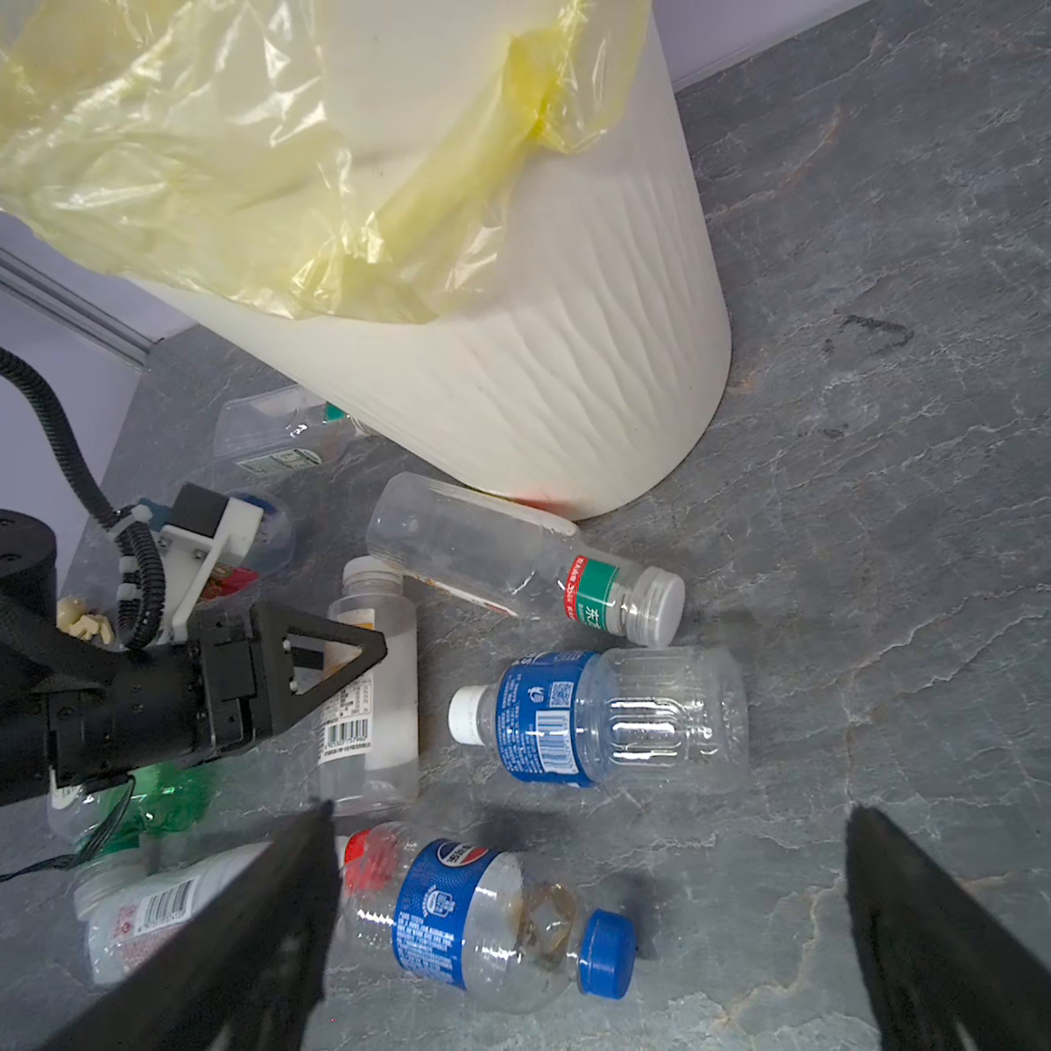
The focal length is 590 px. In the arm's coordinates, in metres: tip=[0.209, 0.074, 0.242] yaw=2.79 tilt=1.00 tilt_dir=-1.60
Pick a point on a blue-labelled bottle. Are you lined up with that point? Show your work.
Blue-labelled bottle: pixel (624, 716)
Spot straight below the gripper: (797, 823)
Gap right in the image ≈ -0.061 m
Gap up in the image ≈ 0.042 m
Image right, in the arm's axes = (cos(yaw), sin(yaw)) = (cos(2.79), sin(2.79)) = (-0.939, 0.344)
Image up, in the arm's axes = (-sin(yaw), cos(yaw)) = (-0.344, -0.939)
Move = gap right * image right + gap up * image up = -0.061 * (-0.939, 0.344) + 0.042 * (-0.344, -0.939) = (0.043, -0.060) m
Goal = tip + move = (0.209, 0.074) + (0.043, -0.060) = (0.252, 0.014) m
Length of the move = sqrt(0.043^2 + (-0.060)^2) = 0.074 m
Lined up (within 0.02 m)? 0.074 >= 0.02, so no
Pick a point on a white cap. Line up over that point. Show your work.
White cap: pixel (467, 702)
Spot straight below the gripper: (797, 823)
Gap right in the image ≈ -0.165 m
Gap up in the image ≈ 0.058 m
Image right, in the arm's axes = (cos(yaw), sin(yaw)) = (cos(2.79), sin(2.79)) = (-0.939, 0.344)
Image up, in the arm's axes = (-sin(yaw), cos(yaw)) = (-0.344, -0.939)
Move = gap right * image right + gap up * image up = -0.165 * (-0.939, 0.344) + 0.058 * (-0.344, -0.939) = (0.135, -0.111) m
Goal = tip + move = (0.209, 0.074) + (0.135, -0.111) = (0.344, -0.037) m
Length of the move = sqrt(0.135^2 + (-0.111)^2) = 0.175 m
Lined up before the move (within 0.02 m)? 0.175 >= 0.02, so no
